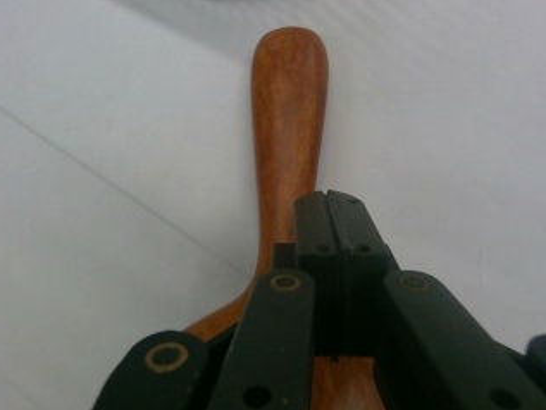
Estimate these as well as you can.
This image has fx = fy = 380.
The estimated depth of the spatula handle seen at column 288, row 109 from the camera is 13 centimetres.
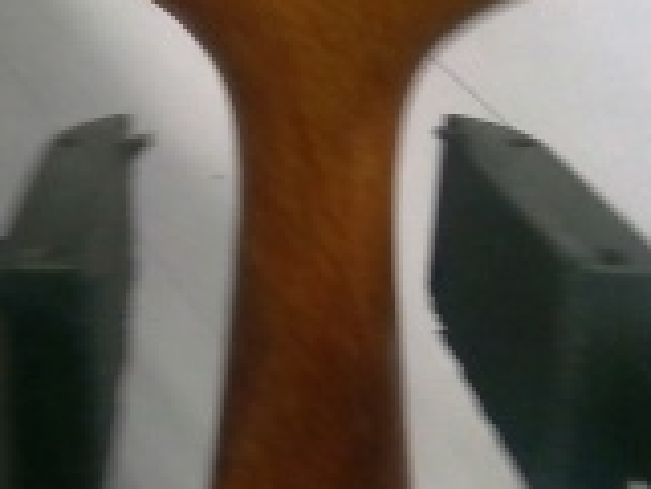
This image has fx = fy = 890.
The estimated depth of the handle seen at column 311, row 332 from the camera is 9 centimetres.
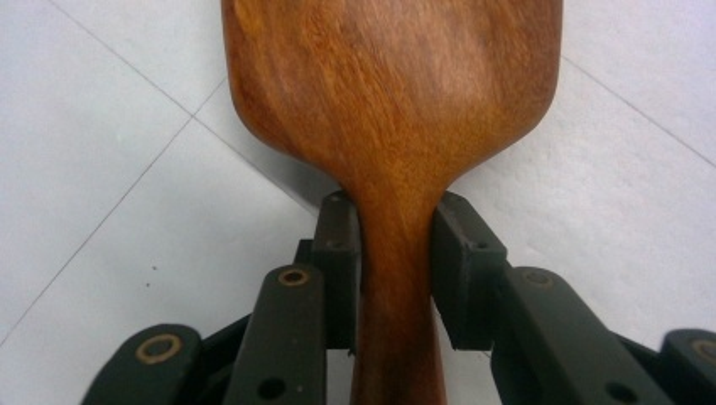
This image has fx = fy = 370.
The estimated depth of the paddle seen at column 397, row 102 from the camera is 8 centimetres.
